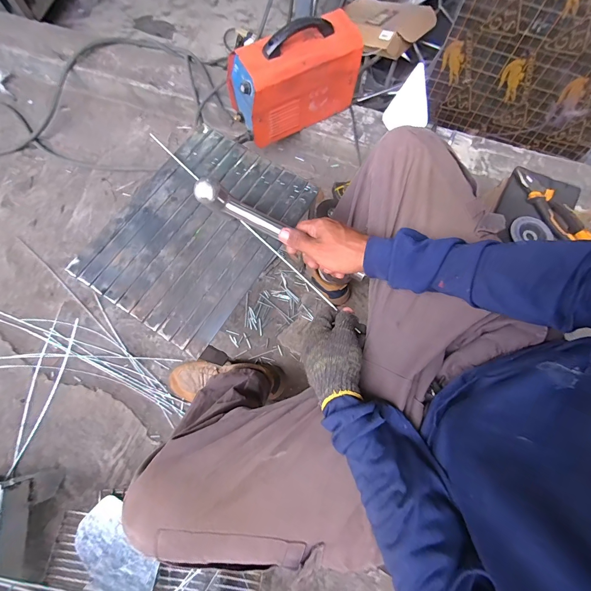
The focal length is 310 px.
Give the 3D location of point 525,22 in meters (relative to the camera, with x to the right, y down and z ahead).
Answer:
(0.578, -0.685, 0.773)

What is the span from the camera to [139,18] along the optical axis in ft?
5.002

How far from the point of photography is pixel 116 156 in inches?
39.49

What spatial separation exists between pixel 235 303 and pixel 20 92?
1230 millimetres

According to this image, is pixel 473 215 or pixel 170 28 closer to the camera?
pixel 473 215

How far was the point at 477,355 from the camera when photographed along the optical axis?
39.7 centimetres

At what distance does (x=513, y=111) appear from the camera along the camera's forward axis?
93.9 centimetres

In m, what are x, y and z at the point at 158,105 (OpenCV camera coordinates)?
(-0.450, -0.624, 1.013)

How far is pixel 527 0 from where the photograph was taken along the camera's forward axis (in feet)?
2.431

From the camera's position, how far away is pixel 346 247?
1.261ft

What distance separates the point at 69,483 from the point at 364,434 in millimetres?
799

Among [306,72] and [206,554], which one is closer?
[206,554]

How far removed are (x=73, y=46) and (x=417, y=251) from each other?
1313 millimetres

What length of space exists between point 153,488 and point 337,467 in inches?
8.14

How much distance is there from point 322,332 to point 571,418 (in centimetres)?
25.6

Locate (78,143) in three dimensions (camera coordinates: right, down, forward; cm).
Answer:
(-69.3, -48.8, 98.8)

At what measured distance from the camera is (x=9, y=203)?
93.2cm

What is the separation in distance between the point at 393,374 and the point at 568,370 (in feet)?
0.570

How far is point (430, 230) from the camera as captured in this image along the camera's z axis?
0.416 meters

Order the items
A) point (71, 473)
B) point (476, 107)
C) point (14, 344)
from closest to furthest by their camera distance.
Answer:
point (71, 473)
point (14, 344)
point (476, 107)

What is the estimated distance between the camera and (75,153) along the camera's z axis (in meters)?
0.981

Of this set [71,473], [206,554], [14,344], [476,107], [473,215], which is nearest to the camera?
[206,554]

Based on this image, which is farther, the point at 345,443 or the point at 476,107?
the point at 476,107
